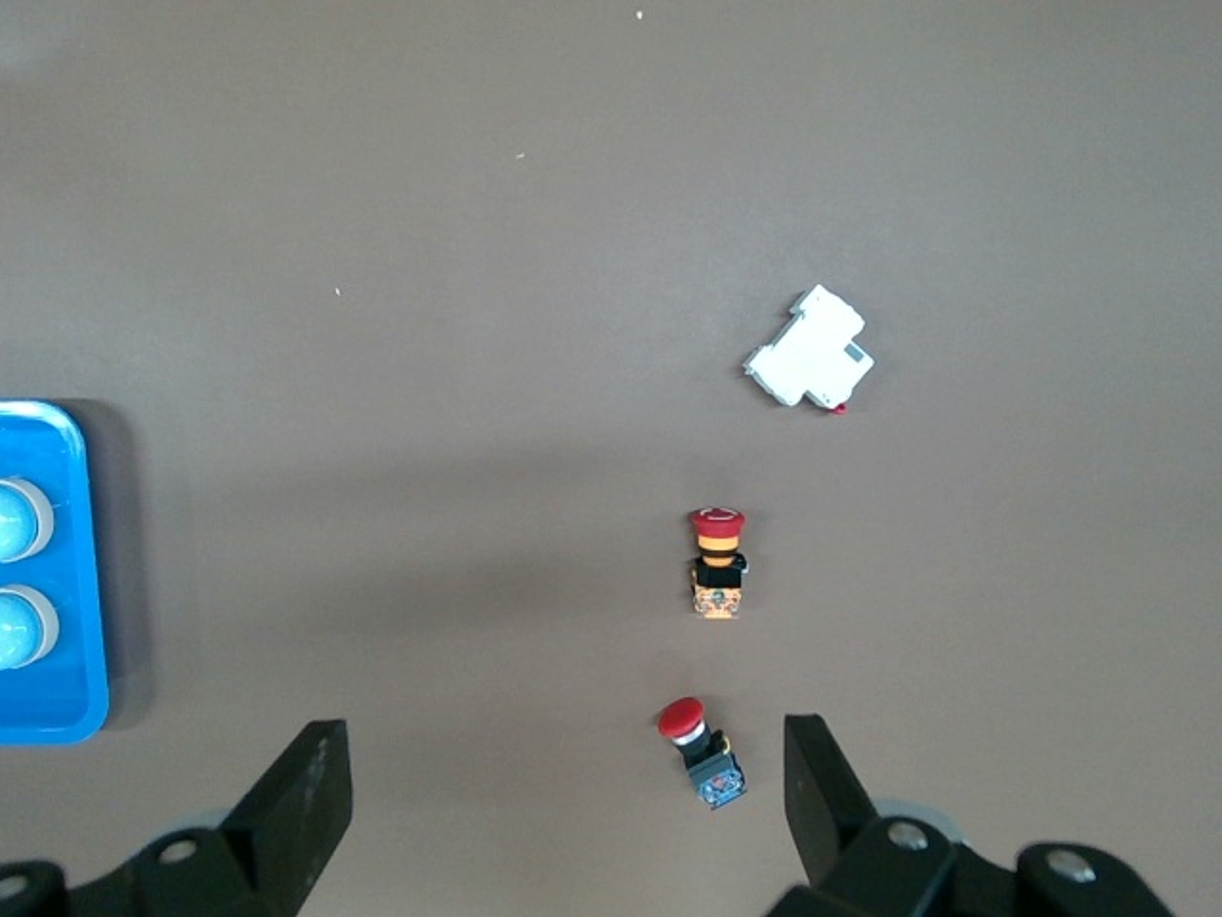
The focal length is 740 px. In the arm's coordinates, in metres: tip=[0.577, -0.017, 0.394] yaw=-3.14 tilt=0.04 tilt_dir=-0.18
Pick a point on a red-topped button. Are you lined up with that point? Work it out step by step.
Red-topped button: at (680, 717)
Spot straight below the gripper: (618, 483)
Gap right in the picture: about 0.046 m
Gap up in the picture: about -0.177 m
Picture right, in the arm's axes = (cos(yaw), sin(yaw)) = (cos(-3.14), sin(-3.14)) = (-1.000, -0.002)
Picture up, in the arm's axes = (-sin(yaw), cos(yaw)) = (0.002, -1.000)
Move = gap right * picture right + gap up * picture up = 0.046 * (-1.000, -0.002) + (-0.177) * (0.002, -1.000) = (-0.046, 0.177) m
New position = tip + move = (0.577, -0.017) + (-0.046, 0.177) = (0.531, 0.160) m
Distance to move = sqrt((-0.046)^2 + 0.177^2) = 0.183 m
Lined up (within 0.02 m)? 0.183 >= 0.02, so no
